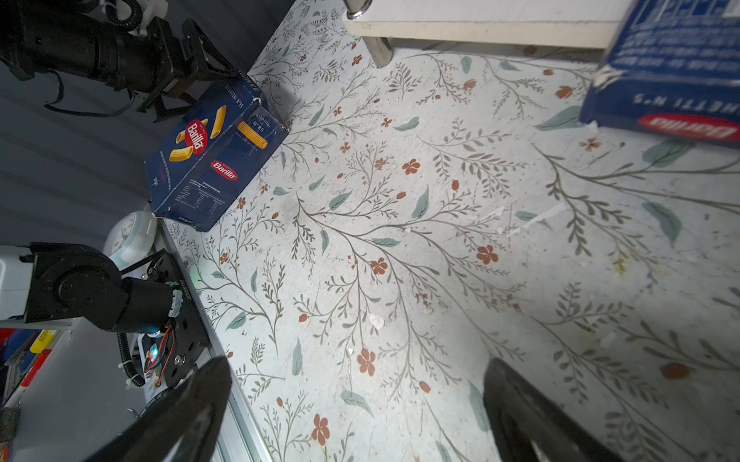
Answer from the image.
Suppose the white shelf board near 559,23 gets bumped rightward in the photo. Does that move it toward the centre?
no

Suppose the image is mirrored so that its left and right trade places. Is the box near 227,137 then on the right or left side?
right

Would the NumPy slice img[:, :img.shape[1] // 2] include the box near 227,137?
yes

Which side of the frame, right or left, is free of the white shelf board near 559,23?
left

